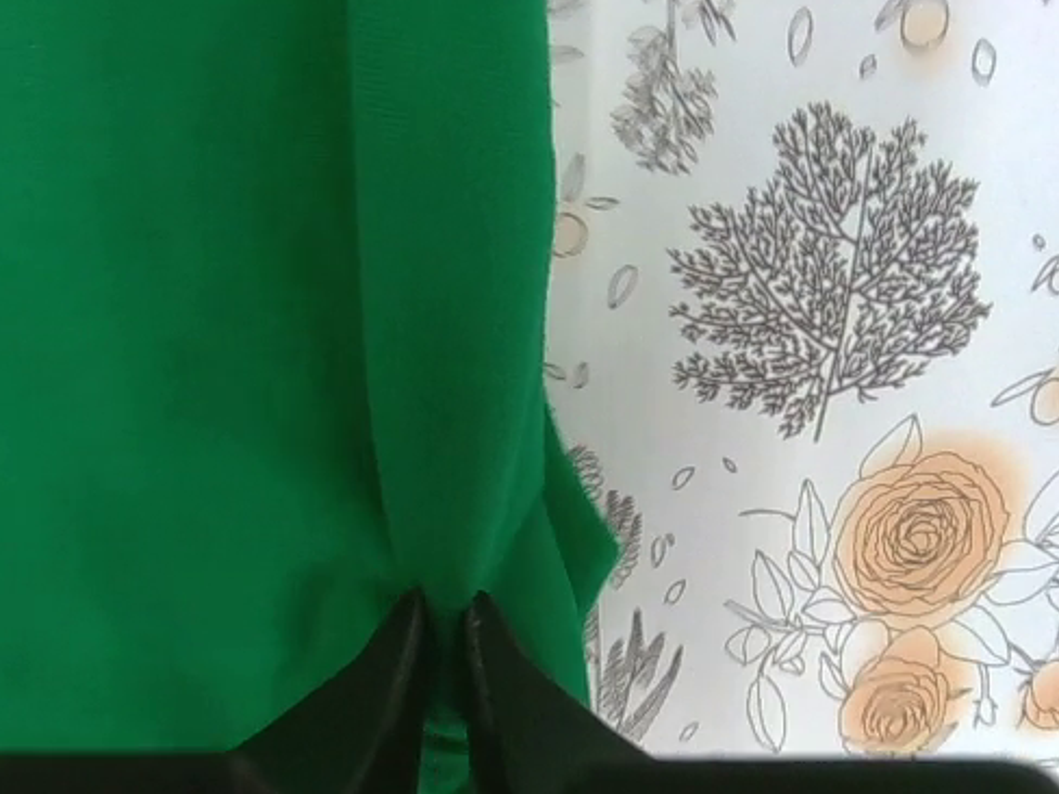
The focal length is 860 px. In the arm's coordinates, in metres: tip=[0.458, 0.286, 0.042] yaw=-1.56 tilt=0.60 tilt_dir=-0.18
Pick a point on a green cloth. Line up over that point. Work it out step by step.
Green cloth: at (155, 267)
Where the gripper would land: (444, 609)
Gap right in the picture ≈ -0.047 m
Gap up in the picture ≈ 0.058 m
Picture right, in the arm's axes = (cos(yaw), sin(yaw)) = (cos(-1.56), sin(-1.56)) = (0.011, -1.000)
Picture up, in the arm's axes = (-sin(yaw), cos(yaw)) = (1.000, 0.011)
Move = gap right × picture right + gap up × picture up = -0.047 × (0.011, -1.000) + 0.058 × (1.000, 0.011) = (0.057, 0.048) m
Target = tip + move = (0.458, 0.286) + (0.057, 0.048) = (0.515, 0.334) m
Distance to move = √(0.057² + 0.048²) = 0.075 m
Lined up before moving (within 0.02 m)? 0.075 ≥ 0.02, so no
